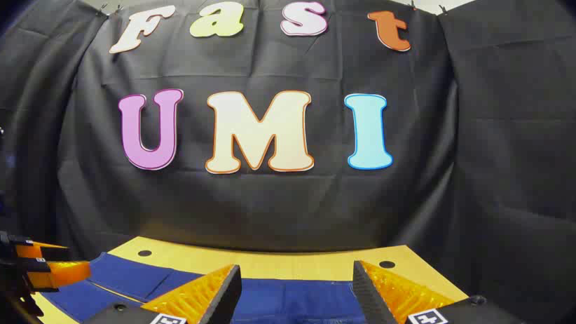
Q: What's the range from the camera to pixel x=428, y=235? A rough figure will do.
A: Roughly 732 millimeters.
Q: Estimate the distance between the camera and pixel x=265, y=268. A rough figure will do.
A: Approximately 600 millimeters.
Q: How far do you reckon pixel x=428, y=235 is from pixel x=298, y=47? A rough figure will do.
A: 981 millimeters
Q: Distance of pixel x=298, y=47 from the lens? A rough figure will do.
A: Somewhere near 752 millimeters.
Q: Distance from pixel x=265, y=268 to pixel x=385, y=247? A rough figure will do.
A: Around 440 millimeters, point to point.
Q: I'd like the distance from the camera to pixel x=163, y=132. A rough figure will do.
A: Pixel x=163, y=132 sits about 660 millimeters away.
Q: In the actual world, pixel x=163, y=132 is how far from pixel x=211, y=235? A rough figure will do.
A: Around 422 millimeters, point to point.
